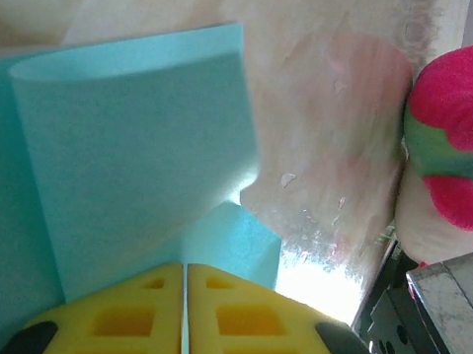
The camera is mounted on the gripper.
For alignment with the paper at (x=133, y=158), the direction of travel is left.
